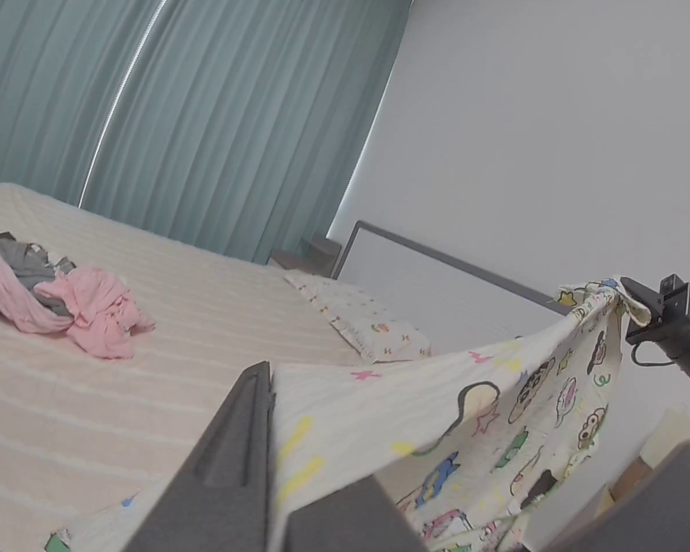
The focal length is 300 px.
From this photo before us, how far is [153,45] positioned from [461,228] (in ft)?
6.20

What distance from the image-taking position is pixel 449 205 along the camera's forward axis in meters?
1.45

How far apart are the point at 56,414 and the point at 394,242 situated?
61.86 inches

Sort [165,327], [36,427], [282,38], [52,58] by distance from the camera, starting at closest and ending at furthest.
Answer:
[36,427]
[165,327]
[52,58]
[282,38]

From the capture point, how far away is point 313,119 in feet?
5.95

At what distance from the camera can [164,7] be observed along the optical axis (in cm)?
102.1

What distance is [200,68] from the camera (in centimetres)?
129.2

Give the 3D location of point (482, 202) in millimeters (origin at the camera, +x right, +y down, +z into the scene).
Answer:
(633, -307, 1314)

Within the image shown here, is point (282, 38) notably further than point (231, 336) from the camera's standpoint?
Yes

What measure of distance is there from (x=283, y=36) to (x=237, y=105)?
56.7cm

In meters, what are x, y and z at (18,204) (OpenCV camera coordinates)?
(-1.272, -0.218, 0.709)

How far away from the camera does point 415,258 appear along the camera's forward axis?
152.8 centimetres

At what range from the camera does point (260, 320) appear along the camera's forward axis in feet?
3.29

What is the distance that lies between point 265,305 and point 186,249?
54.9 cm

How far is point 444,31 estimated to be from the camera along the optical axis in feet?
5.25

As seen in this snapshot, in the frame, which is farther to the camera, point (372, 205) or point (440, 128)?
point (372, 205)

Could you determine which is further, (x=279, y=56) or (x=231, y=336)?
(x=279, y=56)

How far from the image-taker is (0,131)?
0.78m

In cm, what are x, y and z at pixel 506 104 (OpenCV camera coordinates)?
(82.9, -77.7, 126.0)

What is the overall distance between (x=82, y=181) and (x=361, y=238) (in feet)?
5.58

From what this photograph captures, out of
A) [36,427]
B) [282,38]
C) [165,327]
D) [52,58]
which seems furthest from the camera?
[282,38]

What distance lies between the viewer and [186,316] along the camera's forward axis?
78.3 centimetres

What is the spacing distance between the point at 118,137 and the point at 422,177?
68.08 inches
